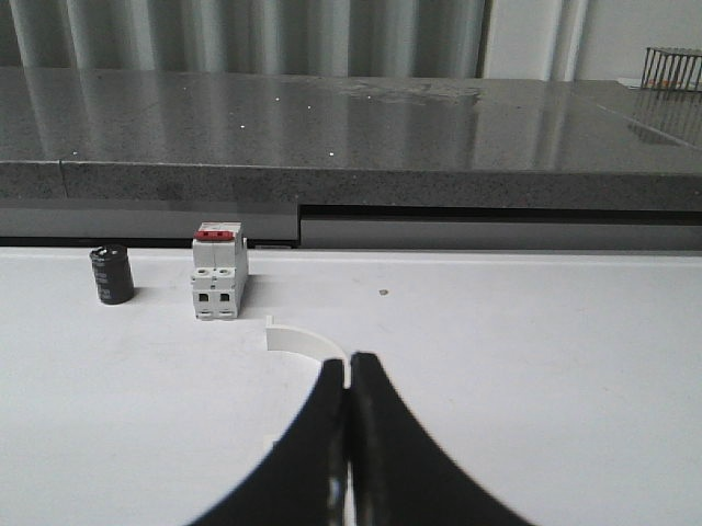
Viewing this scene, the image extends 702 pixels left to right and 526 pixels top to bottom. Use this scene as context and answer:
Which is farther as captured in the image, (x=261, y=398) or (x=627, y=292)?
(x=627, y=292)

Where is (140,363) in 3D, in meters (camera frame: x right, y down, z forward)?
(-0.156, 0.086, 0.411)

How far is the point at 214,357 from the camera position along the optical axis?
16.53 inches

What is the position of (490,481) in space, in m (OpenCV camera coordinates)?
(0.085, 0.137, 0.321)

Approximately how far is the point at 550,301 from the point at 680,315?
4.47 inches

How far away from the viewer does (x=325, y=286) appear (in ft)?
1.710

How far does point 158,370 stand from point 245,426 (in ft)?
0.301

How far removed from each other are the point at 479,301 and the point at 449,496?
452mm

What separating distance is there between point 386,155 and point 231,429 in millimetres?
337

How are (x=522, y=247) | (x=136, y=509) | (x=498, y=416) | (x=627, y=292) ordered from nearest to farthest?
(x=136, y=509)
(x=498, y=416)
(x=627, y=292)
(x=522, y=247)

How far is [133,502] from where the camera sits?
0.992ft

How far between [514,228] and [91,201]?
17.68 inches

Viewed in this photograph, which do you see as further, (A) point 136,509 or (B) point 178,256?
(B) point 178,256

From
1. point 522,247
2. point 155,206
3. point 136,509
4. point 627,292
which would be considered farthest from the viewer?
point 522,247

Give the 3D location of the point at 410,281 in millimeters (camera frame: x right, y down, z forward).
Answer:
(63, 31, 537)

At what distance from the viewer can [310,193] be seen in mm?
544

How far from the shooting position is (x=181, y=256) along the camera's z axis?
569 mm

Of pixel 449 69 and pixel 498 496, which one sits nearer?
pixel 498 496

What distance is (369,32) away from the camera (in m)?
1.005

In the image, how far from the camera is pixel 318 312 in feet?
1.574

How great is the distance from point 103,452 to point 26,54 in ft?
3.070

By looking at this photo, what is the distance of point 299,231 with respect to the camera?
0.593 metres

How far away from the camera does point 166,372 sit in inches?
15.87
